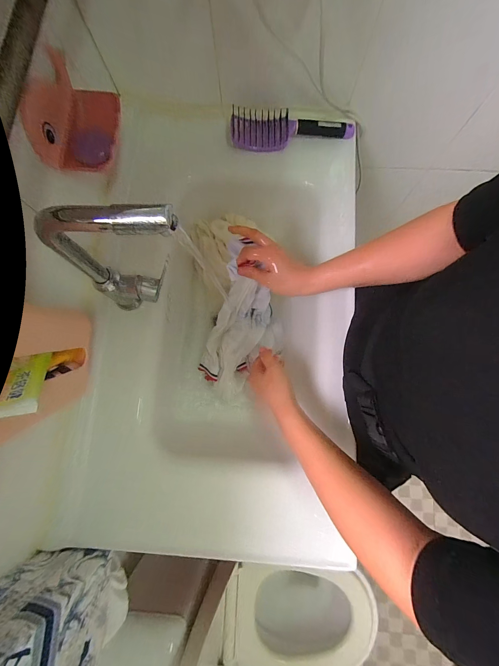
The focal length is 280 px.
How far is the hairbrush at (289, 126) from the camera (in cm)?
55.5
